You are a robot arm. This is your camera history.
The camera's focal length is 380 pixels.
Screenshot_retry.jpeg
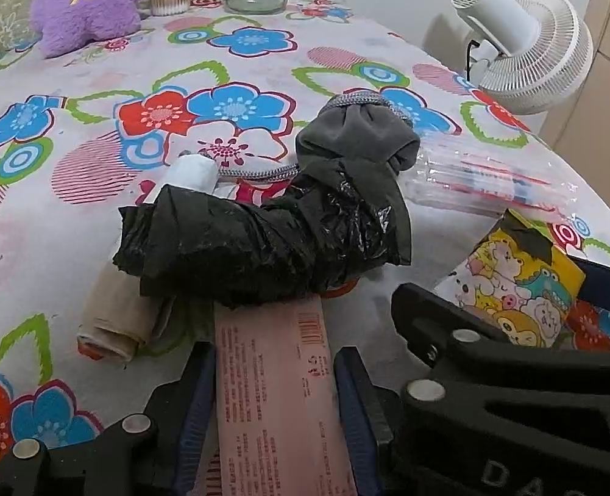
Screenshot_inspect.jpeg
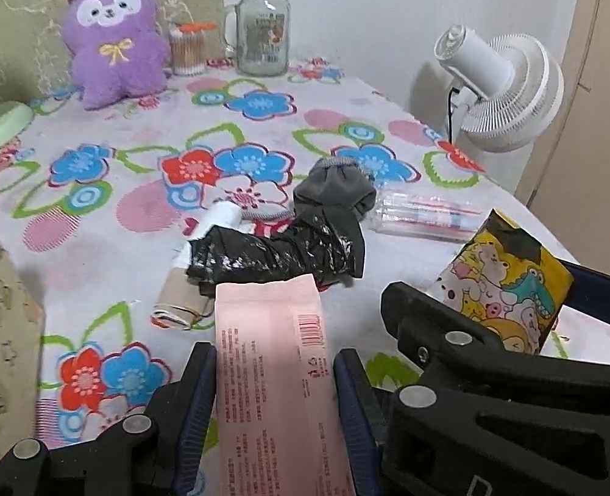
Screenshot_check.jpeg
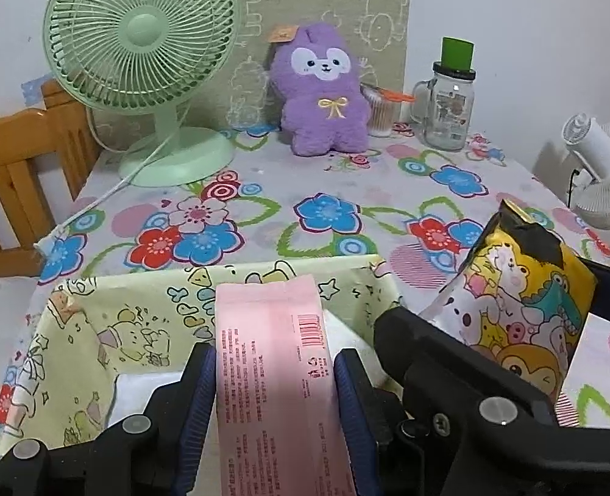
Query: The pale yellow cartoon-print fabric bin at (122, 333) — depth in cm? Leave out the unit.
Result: 21.3
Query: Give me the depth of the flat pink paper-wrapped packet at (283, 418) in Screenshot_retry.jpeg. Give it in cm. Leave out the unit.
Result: 10.7
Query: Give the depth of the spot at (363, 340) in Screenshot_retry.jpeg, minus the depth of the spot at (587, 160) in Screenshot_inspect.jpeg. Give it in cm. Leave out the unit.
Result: -79.1
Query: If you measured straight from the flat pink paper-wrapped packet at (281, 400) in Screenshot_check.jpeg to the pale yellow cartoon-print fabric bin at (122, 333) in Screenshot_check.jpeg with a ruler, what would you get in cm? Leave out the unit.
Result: 14.9
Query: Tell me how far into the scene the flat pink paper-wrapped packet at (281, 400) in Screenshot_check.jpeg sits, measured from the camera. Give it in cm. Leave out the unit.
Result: 11.0
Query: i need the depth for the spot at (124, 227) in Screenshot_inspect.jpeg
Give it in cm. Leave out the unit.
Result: 26.2
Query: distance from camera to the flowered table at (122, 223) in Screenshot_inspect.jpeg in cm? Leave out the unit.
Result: 26.5
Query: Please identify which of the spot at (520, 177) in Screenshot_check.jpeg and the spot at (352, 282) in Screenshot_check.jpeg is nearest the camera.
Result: spot at (352, 282) in Screenshot_check.jpeg
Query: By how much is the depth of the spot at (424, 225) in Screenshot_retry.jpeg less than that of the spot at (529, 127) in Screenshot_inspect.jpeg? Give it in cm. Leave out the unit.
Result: 43.1
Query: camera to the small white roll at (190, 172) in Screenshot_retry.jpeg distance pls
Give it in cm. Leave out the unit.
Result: 16.0
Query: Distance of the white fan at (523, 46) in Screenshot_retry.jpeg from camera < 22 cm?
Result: no
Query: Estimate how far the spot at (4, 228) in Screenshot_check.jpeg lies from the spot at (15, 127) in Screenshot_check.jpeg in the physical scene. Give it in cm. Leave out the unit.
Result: 24.7
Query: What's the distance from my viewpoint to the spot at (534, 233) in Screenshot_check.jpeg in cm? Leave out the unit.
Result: 11.7
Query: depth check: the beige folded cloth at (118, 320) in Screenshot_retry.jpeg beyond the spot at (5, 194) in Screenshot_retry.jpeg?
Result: no
